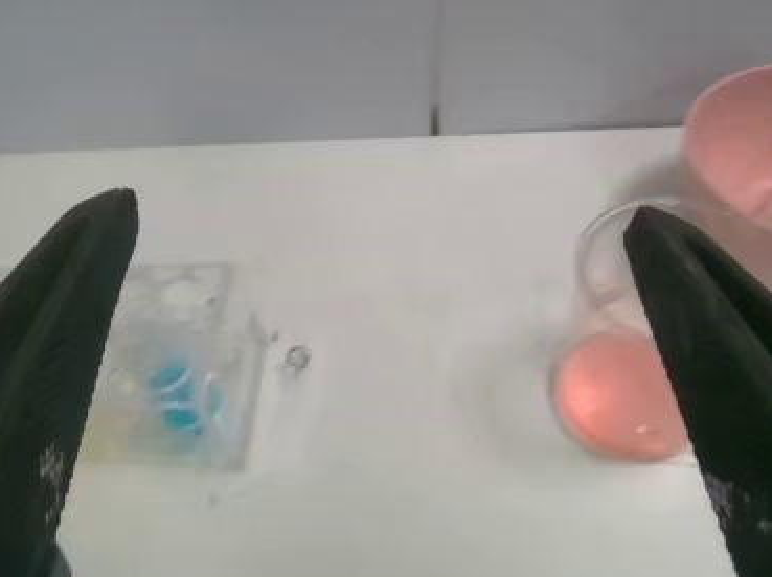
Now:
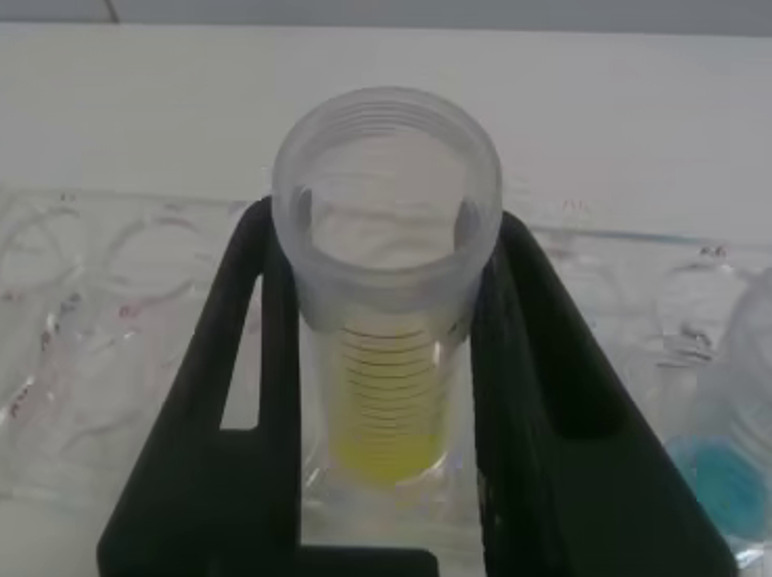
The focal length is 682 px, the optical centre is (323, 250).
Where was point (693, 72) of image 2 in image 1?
[282, 165]
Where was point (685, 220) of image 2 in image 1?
[252, 255]
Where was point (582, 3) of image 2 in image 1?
[217, 128]
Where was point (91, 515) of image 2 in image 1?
out of view
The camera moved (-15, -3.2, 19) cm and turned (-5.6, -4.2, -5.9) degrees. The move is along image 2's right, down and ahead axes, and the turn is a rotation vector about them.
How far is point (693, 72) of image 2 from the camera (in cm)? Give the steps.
Same point in image 1: (282, 165)
Lens distortion: small
With the camera's turn undone = (282, 165) rotated by (5.6, 4.2, 5.9) degrees = (344, 95)
Shift in x = 344 - 693 = -349 px
Pixels from centre = 344 - 323 = 21 px
Depth = (focal length * move right - pixels from centre * move ahead) / shift = (682 * (-15) - 21 * 19) / (-349) = (-10230 - 399) / (-349) = -10629 / (-349) = 30.5 cm
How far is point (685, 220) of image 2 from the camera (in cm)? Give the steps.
Same point in image 1: (252, 255)
Lens distortion: small
With the camera's turn undone = (252, 255) rotated by (5.6, 4.2, 5.9) degrees = (305, 184)
Shift in x = 305 - 685 = -380 px
Pixels from centre = 305 - 323 = -18 px
Depth = (focal length * move right - pixels from centre * move ahead) / shift = (682 * (-15) - (-18) * 19) / (-380) = (-10230 - (-342)) / (-380) = -9888 / (-380) = 26.0 cm
